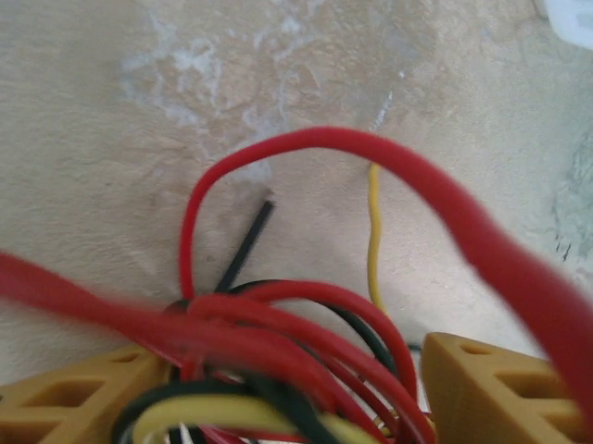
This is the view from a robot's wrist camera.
The depth of the surface at <301, 329> is 8.6 centimetres.
From the lens, the surface at <79, 256> is about 7.8 centimetres away.
Measured from the camera, the farther of the surface at <37, 189> and the surface at <560, 74> is the surface at <560, 74>.
The distance from the surface at <58, 114> to the surface at <301, 329> is 6.8 centimetres.
The range from the camera to the surface at <277, 45> is 8.4 centimetres.
